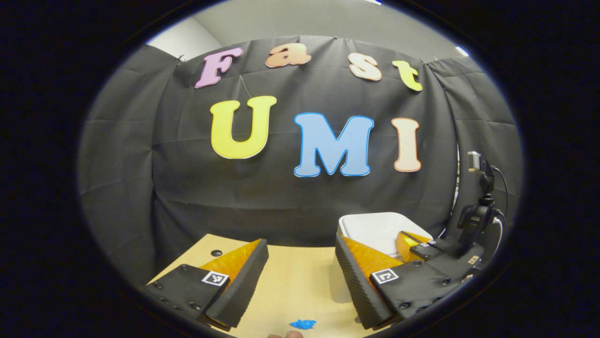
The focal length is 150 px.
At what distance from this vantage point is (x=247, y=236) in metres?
0.69

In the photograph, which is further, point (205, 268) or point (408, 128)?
point (408, 128)

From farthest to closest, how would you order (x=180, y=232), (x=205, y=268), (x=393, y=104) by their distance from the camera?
(x=180, y=232) → (x=393, y=104) → (x=205, y=268)

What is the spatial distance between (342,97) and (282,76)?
0.33 metres

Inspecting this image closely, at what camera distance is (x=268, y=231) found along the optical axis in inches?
26.99

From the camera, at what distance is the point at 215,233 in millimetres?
689

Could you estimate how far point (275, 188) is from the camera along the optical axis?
2.181 ft

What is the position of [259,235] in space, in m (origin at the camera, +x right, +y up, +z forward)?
(-0.203, -0.364, 0.689)

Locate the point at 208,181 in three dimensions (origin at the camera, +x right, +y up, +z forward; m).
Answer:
(-0.460, -0.048, 0.661)

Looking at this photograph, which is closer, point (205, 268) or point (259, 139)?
point (205, 268)

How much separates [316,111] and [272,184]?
1.391 ft

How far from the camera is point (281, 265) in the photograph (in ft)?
1.63

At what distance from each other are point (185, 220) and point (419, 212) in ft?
4.44

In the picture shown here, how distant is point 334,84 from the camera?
0.61 meters

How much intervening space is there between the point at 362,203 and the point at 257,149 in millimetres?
546

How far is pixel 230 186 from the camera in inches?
26.19

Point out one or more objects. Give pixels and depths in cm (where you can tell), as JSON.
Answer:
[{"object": "wooden desk", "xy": [290, 281], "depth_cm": 40.6}, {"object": "bin", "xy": [375, 227]}, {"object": "small blue crumpled paper", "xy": [302, 324]}]

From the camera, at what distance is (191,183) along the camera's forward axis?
0.66 metres
